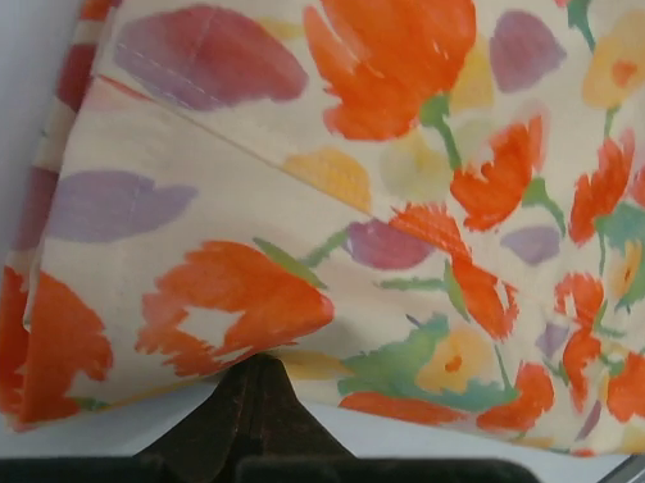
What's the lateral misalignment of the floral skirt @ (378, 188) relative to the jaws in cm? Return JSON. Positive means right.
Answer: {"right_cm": 3.2}
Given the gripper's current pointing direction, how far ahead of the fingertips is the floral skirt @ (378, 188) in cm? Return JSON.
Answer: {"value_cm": 2.7}
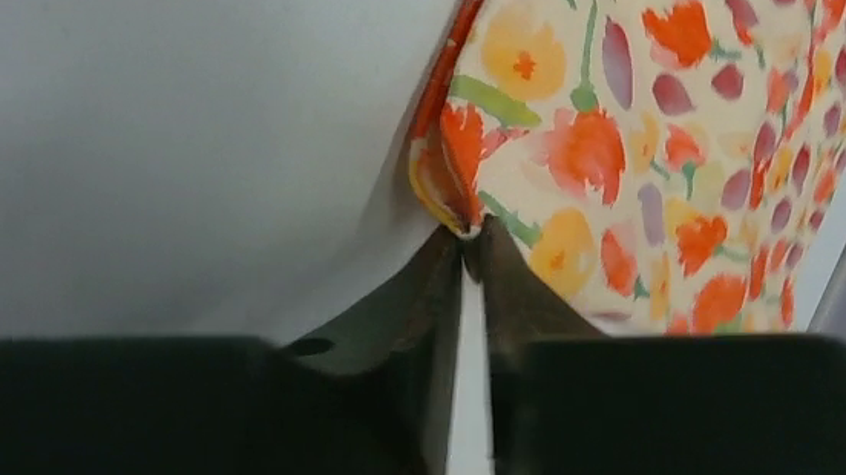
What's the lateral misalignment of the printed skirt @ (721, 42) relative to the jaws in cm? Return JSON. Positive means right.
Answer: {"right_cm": 8.7}
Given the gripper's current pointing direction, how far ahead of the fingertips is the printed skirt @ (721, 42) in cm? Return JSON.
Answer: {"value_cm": 8.7}
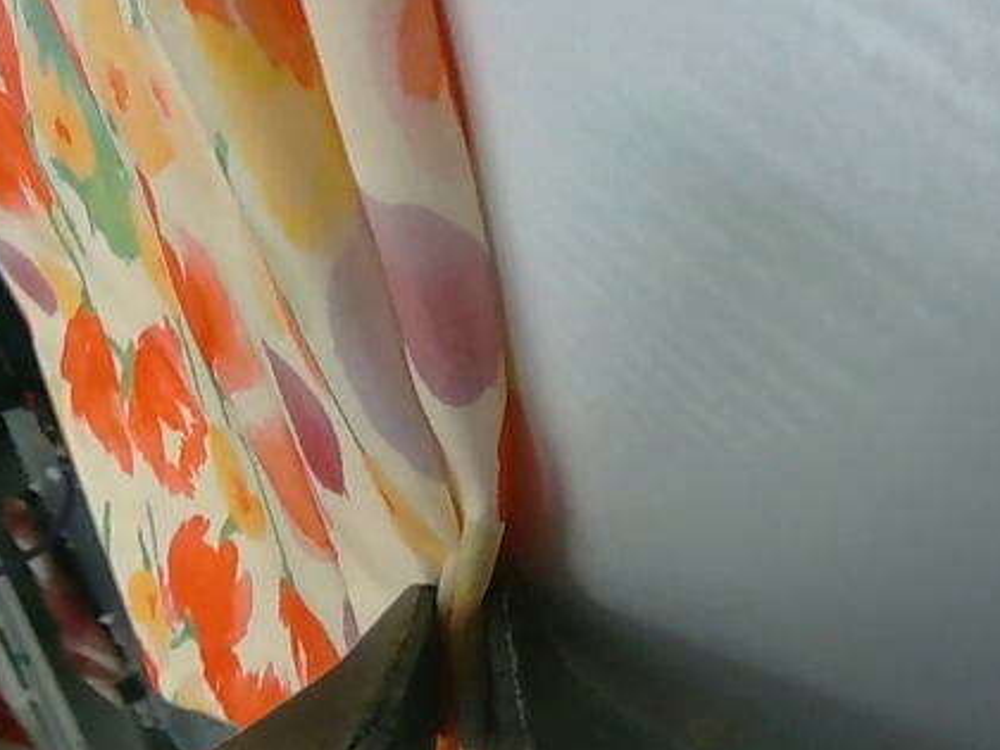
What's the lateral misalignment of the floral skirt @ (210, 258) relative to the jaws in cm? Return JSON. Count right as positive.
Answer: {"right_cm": -4.6}
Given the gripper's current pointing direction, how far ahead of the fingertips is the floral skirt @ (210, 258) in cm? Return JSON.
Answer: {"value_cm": 5.7}
